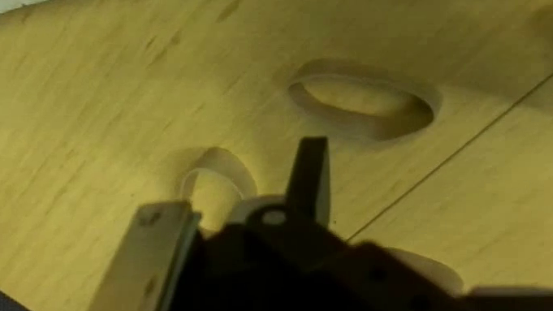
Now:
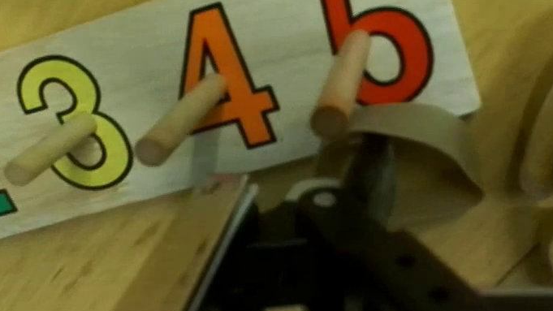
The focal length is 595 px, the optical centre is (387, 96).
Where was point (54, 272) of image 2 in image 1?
[134, 30]
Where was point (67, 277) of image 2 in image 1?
[146, 35]
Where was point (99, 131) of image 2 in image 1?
out of view
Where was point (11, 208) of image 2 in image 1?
out of view
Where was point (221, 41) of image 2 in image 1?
out of view
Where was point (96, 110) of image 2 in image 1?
out of view
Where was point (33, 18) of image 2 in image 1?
out of view
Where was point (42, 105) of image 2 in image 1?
out of view
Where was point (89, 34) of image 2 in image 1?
out of view
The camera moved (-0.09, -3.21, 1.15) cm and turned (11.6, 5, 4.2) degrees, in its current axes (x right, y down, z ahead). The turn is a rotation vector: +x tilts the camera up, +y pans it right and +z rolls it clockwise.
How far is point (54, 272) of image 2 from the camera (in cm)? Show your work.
Match in image 1: (134, 30)
Lens distortion: small
Without the rotation = (134, 30) rotated by (-11.6, -5, -4.2) degrees = (70, 172)
Disparity in y = 172 − 272 = -100 px
Pixels from centre = 172 − 96 = 76 px
Depth = (focal length × move down − pixels from centre × move ahead) ÷ disparity = (595 × (-3.21) − 76 × 1.15) ÷ (-100) = (-1909.95 − 87.4) ÷ (-100) = -1997.35 ÷ (-100) = 20.0 cm
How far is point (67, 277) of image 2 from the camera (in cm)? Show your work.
Match in image 1: (146, 35)
Lens distortion: small
Without the rotation = (146, 35) rotated by (-11.6, -5, -4.2) degrees = (83, 176)
Disparity in y = 176 − 277 = -101 px
Pixels from centre = 176 − 96 = 80 px
Depth = (focal length × move down − pixels from centre × move ahead) ÷ disparity = (595 × (-3.21) − 80 × 1.15) ÷ (-101) = (-1909.95 − 92) ÷ (-101) = -2001.95 ÷ (-101) = 19.8 cm
